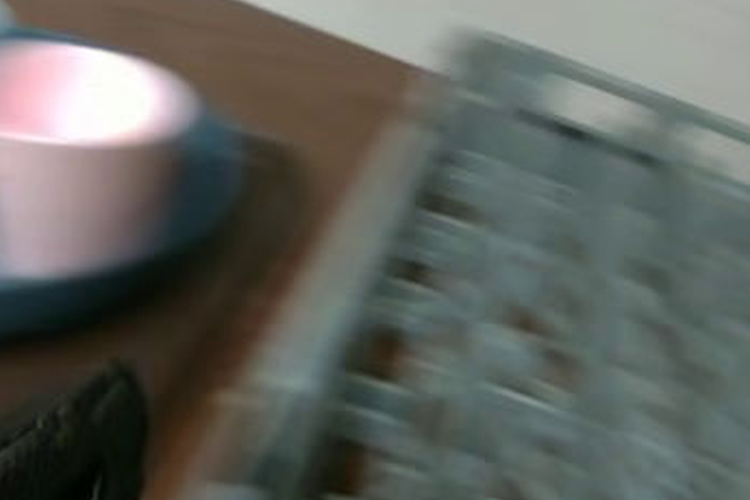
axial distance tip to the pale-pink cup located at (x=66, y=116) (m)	0.20
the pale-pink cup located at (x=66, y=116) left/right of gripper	left
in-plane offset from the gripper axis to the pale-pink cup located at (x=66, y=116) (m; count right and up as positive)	[-0.18, -0.04]
